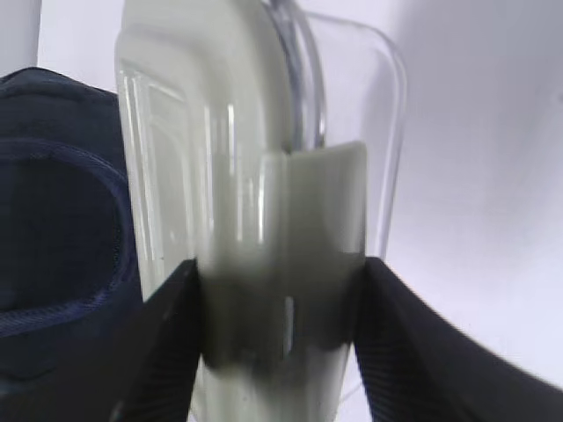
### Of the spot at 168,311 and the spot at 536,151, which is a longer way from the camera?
The spot at 536,151.

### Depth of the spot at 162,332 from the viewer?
0.080 metres.

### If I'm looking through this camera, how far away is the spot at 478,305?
0.230 metres.

